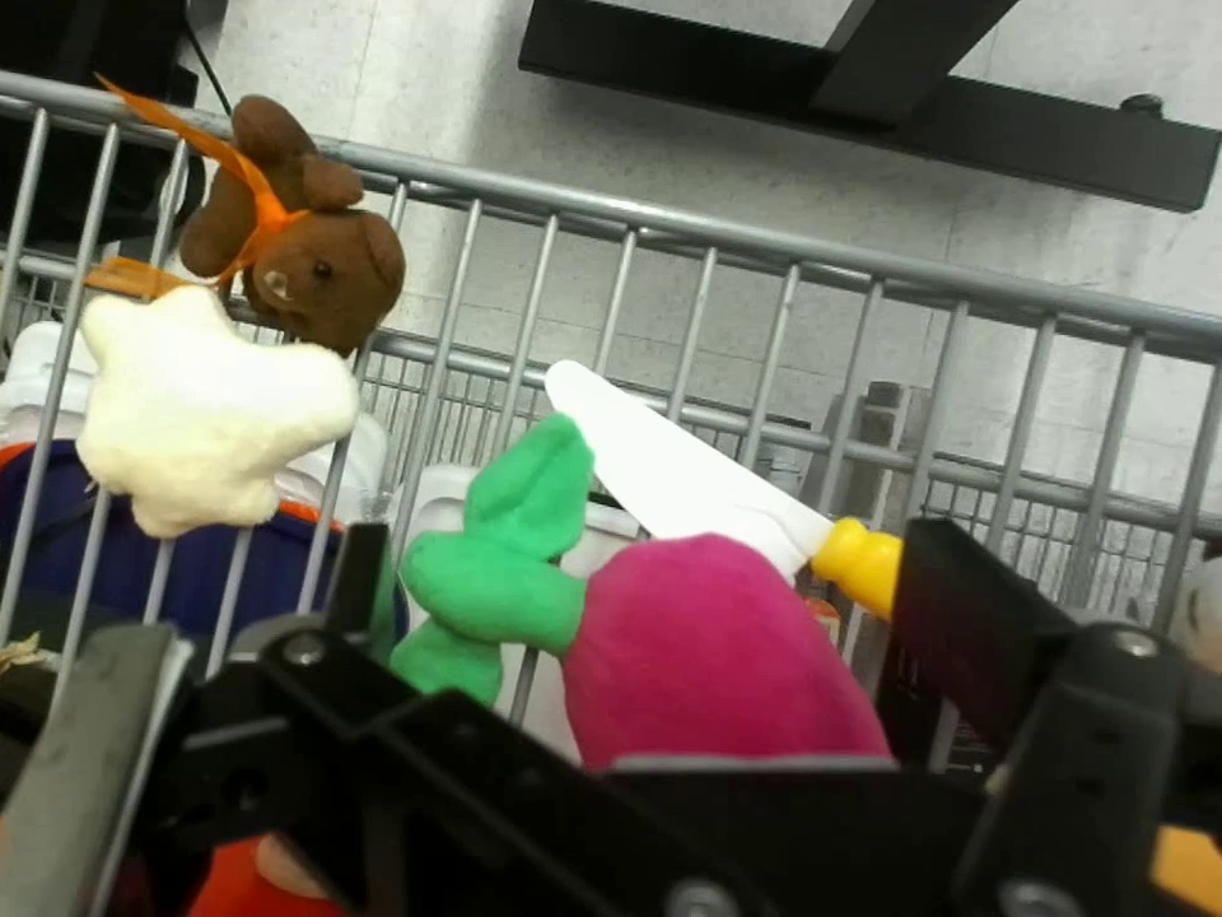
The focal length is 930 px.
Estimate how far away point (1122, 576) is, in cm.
80.8
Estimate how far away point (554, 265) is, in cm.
95.4
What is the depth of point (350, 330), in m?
0.23
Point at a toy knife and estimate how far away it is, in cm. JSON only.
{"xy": [679, 485], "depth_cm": 22.6}
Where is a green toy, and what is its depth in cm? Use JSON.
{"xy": [486, 581], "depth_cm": 21.7}
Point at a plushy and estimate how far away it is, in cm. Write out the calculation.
Location: (214, 405)
Edges: (88, 411), (357, 411)
Size in the image = 357 - 88 = 269 px
Actual size: about 6.2 cm
Distance = focal length * actual size / size in the image = 930 * 6.2 / 269 = 21.4 cm
